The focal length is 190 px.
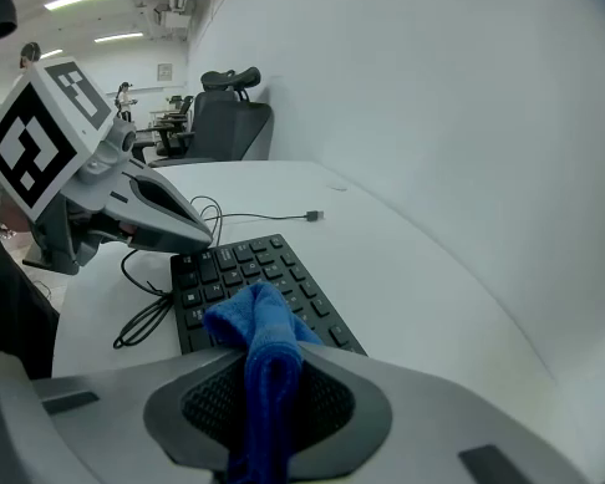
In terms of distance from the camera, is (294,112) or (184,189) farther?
(294,112)

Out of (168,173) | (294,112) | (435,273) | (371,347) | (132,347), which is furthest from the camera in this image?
(294,112)

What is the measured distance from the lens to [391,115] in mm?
389

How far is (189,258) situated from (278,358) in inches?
5.56

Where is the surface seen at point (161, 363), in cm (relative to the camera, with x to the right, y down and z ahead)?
(-5.8, 5.2, 5.6)

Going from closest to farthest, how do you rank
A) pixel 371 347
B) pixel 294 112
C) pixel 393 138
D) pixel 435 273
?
pixel 371 347 < pixel 435 273 < pixel 393 138 < pixel 294 112

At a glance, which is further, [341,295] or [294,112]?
[294,112]

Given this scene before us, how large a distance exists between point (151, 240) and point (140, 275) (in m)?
0.061

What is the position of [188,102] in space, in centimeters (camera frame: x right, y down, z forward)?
(-189.1, -247.9, 244.8)

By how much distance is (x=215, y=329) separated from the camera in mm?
94

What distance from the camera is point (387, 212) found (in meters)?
0.419

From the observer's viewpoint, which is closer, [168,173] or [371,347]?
[371,347]

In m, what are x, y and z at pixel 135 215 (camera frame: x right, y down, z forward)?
(-0.126, -0.021, 0.108)

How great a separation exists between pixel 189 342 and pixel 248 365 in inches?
2.83

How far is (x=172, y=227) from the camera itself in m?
0.136

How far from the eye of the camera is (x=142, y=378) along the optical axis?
44mm

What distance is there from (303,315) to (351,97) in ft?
1.908

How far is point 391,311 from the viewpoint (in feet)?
0.665

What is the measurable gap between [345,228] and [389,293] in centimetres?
13.2

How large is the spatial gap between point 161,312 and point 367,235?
310mm

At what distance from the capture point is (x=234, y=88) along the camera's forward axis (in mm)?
762

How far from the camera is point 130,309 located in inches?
4.82

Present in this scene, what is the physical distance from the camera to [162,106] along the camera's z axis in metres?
3.162
